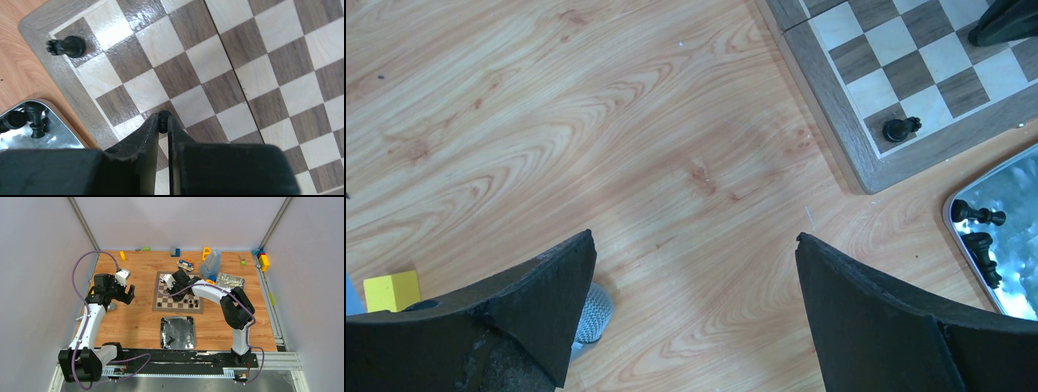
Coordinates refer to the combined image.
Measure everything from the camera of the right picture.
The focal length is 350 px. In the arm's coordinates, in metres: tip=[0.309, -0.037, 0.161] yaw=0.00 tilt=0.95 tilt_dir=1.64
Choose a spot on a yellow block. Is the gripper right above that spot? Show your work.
Yellow block: pixel (391, 289)
Spot straight below the gripper: (710, 229)
Gap right in the image: about -0.262 m
Gap up in the image: about -0.053 m
Image right, in the arm's axes = (cos(yaw), sin(yaw)) = (cos(0.00), sin(0.00)) = (1.000, 0.000)
Image up, in the arm's axes = (-sin(yaw), cos(yaw)) = (0.000, 1.000)
Move = gap right * image right + gap up * image up = -0.262 * (1.000, 0.000) + (-0.053) * (0.000, 1.000) = (-0.262, -0.053) m
New position = tip + move = (0.309, -0.037) + (-0.262, -0.053) = (0.047, -0.090) m
Length of the move = sqrt((-0.262)^2 + (-0.053)^2) = 0.267 m
Lined up (within 0.02 m)? 0.267 >= 0.02, so no
